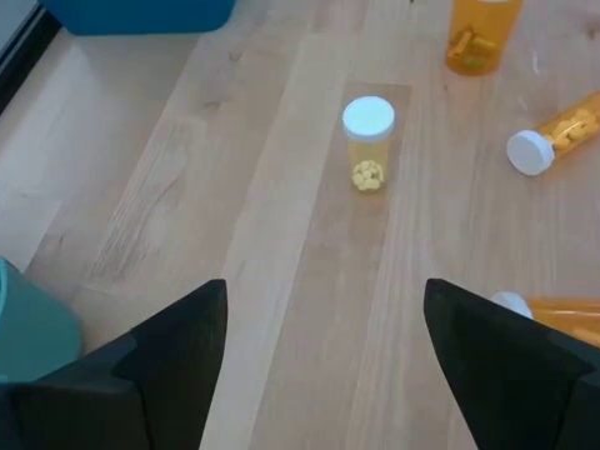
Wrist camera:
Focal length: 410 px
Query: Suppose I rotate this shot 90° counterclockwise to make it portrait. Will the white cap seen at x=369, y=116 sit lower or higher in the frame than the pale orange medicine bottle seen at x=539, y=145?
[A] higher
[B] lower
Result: [B] lower
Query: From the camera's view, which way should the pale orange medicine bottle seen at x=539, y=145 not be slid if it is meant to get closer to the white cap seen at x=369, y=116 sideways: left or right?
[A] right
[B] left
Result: [A] right
